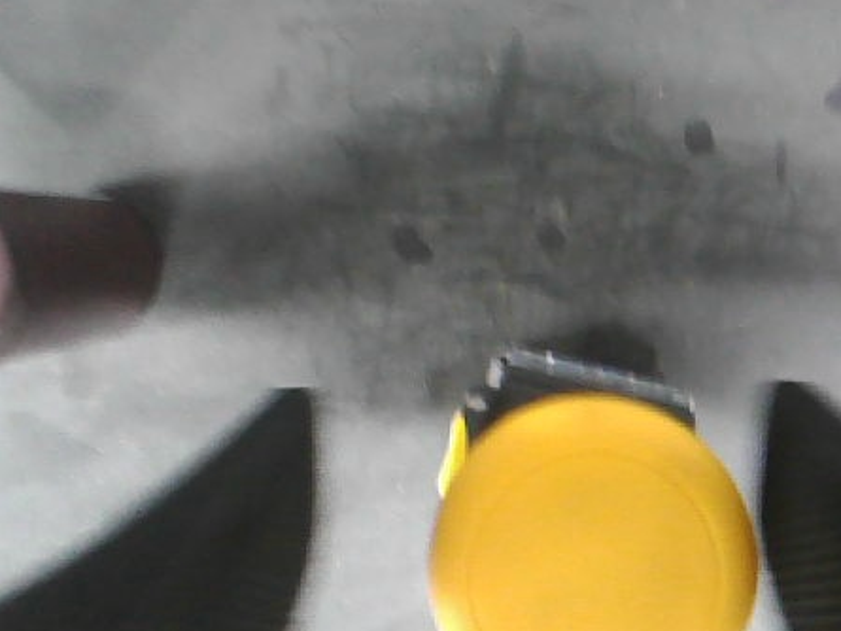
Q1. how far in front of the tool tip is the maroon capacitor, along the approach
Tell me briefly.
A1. Around 0.03 m forward.

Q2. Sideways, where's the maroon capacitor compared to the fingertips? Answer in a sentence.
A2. That's 0.08 m left.

